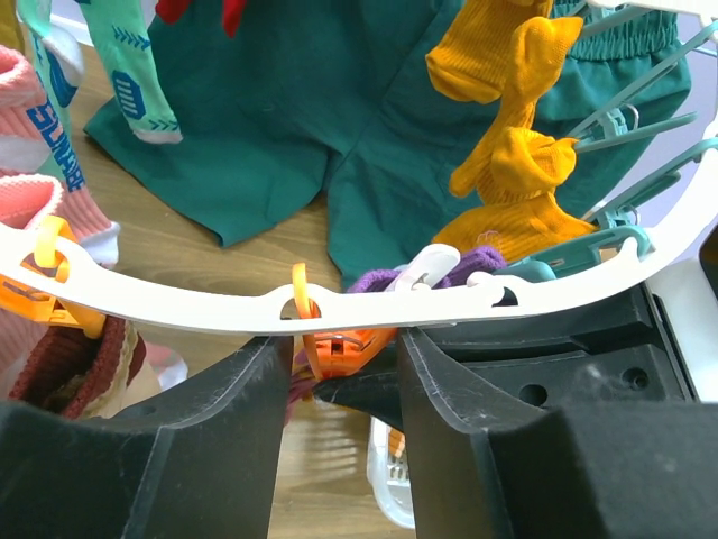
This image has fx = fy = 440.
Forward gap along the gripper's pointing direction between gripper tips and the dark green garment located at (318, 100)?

36 cm

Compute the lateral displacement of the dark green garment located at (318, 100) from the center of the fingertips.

4 cm to the left

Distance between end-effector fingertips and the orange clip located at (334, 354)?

1 cm

